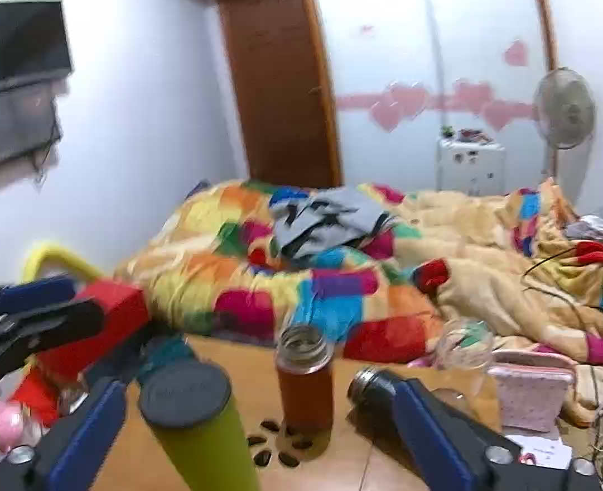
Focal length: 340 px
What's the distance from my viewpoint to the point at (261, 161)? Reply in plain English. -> Approximately 304 cm.
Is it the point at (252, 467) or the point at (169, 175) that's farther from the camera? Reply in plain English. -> The point at (169, 175), it's more distant.
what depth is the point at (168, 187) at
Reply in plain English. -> About 209 cm.
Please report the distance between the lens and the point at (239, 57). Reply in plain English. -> Somewhere near 264 cm.
